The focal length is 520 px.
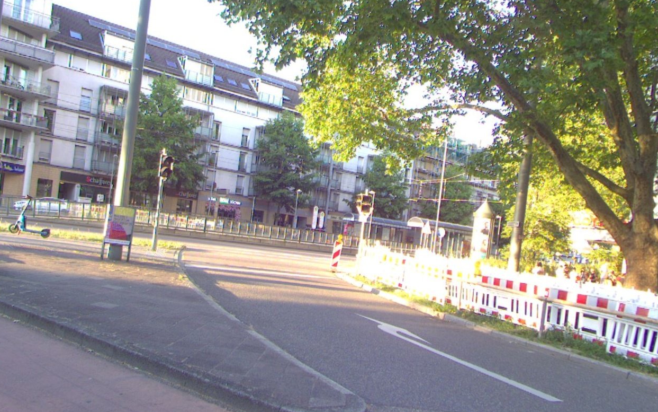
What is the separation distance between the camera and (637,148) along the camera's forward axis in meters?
17.3

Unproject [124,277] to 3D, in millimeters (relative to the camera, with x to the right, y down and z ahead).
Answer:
(-3966, 1322, 9837)

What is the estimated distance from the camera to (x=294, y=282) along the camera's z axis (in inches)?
582

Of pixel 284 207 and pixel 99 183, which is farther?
pixel 284 207

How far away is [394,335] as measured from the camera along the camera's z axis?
28.0ft

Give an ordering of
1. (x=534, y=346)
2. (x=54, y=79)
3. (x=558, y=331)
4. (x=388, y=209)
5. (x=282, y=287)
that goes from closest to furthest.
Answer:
1. (x=534, y=346)
2. (x=558, y=331)
3. (x=282, y=287)
4. (x=54, y=79)
5. (x=388, y=209)

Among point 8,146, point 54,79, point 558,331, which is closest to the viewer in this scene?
point 558,331

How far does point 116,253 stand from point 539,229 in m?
25.0

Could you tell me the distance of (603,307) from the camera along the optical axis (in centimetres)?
971

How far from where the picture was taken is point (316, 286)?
14.9 m

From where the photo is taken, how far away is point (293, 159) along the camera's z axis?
190 feet

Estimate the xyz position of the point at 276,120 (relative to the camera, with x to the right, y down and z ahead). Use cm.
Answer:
(-629, -956, 6116)

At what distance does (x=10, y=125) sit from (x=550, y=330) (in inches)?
1850

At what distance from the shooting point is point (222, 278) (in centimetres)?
1323

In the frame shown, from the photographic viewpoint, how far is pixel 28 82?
154 ft

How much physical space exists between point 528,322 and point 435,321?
190 cm

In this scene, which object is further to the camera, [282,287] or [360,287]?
[360,287]

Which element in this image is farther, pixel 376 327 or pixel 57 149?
pixel 57 149

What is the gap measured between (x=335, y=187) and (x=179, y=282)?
194 feet

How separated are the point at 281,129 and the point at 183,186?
585 inches

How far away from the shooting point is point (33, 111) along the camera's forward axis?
47.9 m

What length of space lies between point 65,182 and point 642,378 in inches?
2057

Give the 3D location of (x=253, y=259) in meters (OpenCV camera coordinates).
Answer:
(-3.24, 2.17, 21.99)
